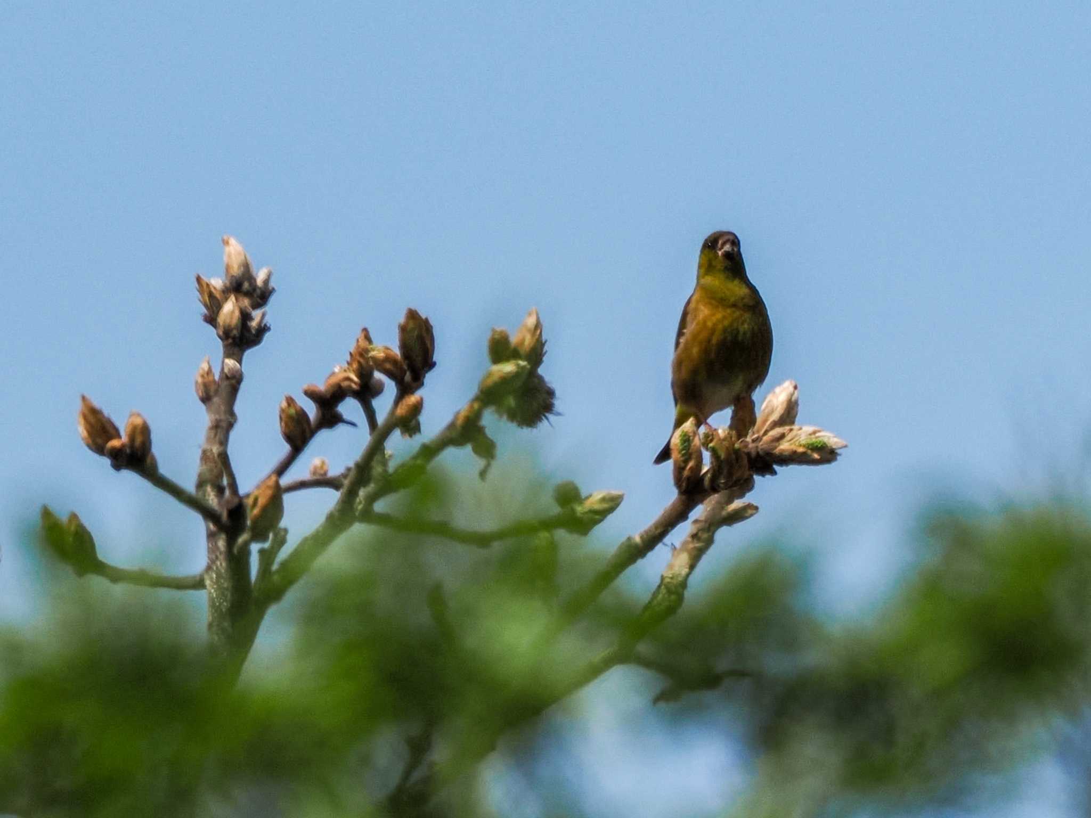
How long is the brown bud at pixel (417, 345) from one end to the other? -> 4.8 centimetres
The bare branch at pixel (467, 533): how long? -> 9.9 centimetres
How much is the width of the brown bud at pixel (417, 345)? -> 2.3 centimetres
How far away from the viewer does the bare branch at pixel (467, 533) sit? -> 100.3 centimetres
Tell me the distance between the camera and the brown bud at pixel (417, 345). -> 133.2 centimetres
